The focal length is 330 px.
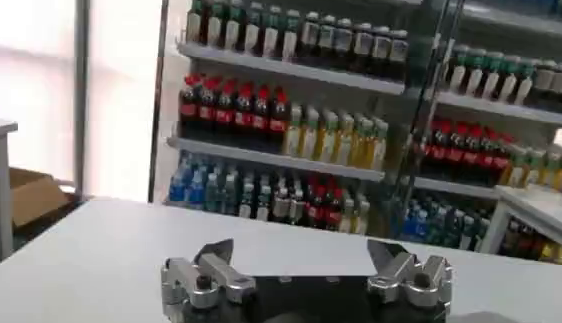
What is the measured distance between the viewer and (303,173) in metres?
1.570

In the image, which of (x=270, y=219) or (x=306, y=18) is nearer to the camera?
(x=306, y=18)

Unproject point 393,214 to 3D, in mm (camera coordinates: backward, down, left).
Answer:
(-1279, 207, -438)

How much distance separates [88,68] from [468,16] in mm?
1891

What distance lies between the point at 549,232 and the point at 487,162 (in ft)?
1.412

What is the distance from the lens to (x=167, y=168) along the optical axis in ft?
4.508

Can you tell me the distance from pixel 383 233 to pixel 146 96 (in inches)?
57.65

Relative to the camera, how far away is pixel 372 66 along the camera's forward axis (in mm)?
1333

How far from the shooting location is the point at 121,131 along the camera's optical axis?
1.937 m

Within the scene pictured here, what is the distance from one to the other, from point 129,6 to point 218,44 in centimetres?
82.7

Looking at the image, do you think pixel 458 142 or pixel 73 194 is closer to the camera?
pixel 458 142

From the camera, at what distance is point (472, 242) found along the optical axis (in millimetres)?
1456

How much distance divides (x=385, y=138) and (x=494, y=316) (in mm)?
1000

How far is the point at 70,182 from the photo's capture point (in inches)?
79.55

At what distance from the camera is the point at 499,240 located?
49.18 inches

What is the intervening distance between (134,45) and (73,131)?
62.4cm

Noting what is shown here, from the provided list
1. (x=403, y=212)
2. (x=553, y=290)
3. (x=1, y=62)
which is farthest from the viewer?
(x=1, y=62)

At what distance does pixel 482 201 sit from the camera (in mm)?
1577

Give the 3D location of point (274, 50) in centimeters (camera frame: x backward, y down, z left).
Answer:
(-128.6, -43.0, 2.5)

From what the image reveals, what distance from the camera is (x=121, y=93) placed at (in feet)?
6.161

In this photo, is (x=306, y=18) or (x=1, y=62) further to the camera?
(x=1, y=62)

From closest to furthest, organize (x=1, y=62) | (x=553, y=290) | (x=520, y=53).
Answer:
(x=553, y=290) → (x=520, y=53) → (x=1, y=62)

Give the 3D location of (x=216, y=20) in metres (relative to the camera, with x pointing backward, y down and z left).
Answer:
(-1.237, -0.526, 0.241)
